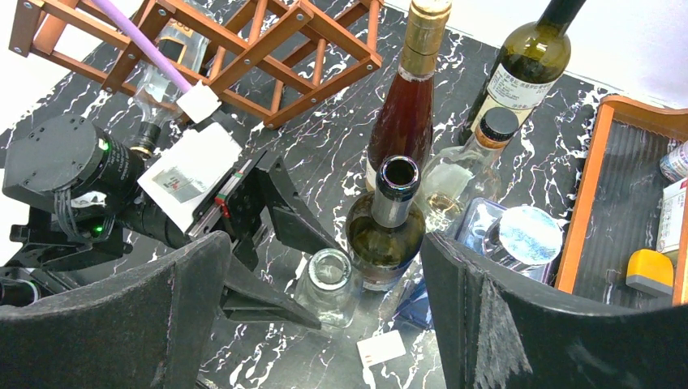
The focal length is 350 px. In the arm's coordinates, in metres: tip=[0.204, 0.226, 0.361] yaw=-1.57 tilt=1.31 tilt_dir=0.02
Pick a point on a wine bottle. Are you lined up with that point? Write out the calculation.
Wine bottle: pixel (534, 56)
Going straight down, the gripper lands at: (342, 291)
Gap right in the picture ≈ 0.209 m
Gap up in the picture ≈ 0.249 m
Picture right, in the arm's axes = (cos(yaw), sin(yaw)) = (cos(-1.57), sin(-1.57)) = (0.001, -1.000)
Picture up, in the arm's axes = (-sin(yaw), cos(yaw)) = (1.000, 0.001)
Move = gap right × picture right + gap up × picture up = 0.209 × (0.001, -1.000) + 0.249 × (1.000, 0.001) = (0.249, -0.209) m
Goal = tip + move = (0.204, 0.226) + (0.249, -0.209) = (0.453, 0.017) m
Length of the move = √(0.249² + (-0.209)²) = 0.325 m
Lined up (within 0.02 m)? 0.325 ≥ 0.02, so no
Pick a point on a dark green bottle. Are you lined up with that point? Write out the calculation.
Dark green bottle: pixel (385, 222)
Going straight down, the gripper lands at: (342, 291)
Gap right in the picture ≈ 0.035 m
Gap up in the picture ≈ 0.051 m
Picture right, in the arm's axes = (cos(yaw), sin(yaw)) = (cos(-1.57), sin(-1.57)) = (0.001, -1.000)
Picture up, in the arm's axes = (-sin(yaw), cos(yaw)) = (1.000, 0.001)
Move = gap right × picture right + gap up × picture up = 0.035 × (0.001, -1.000) + 0.051 × (1.000, 0.001) = (0.051, -0.035) m
Goal = tip + move = (0.204, 0.226) + (0.051, -0.035) = (0.255, 0.191) m
Length of the move = √(0.051² + (-0.035)²) = 0.062 m
Lined up (within 0.02 m)? 0.062 ≥ 0.02, so no
